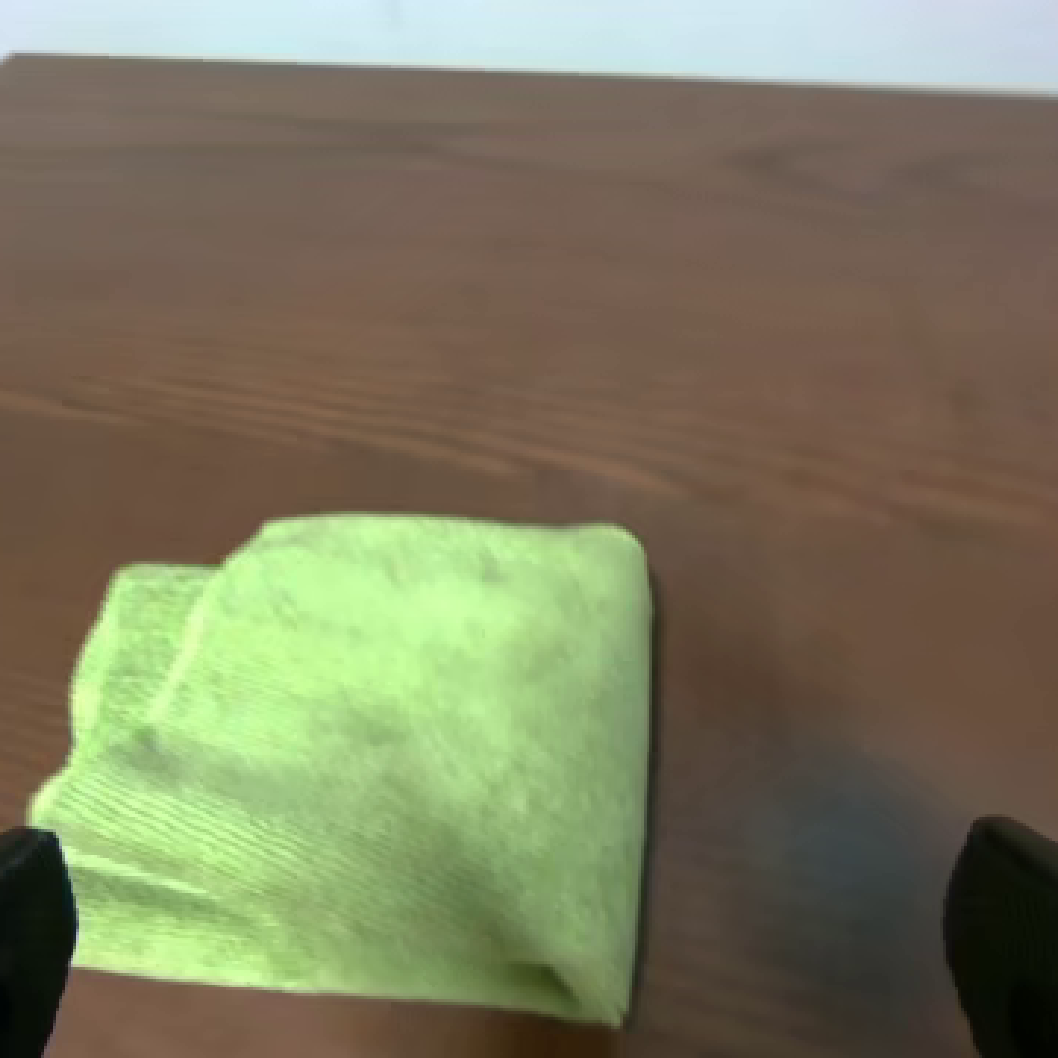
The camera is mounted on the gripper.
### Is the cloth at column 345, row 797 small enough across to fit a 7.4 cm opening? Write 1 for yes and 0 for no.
0

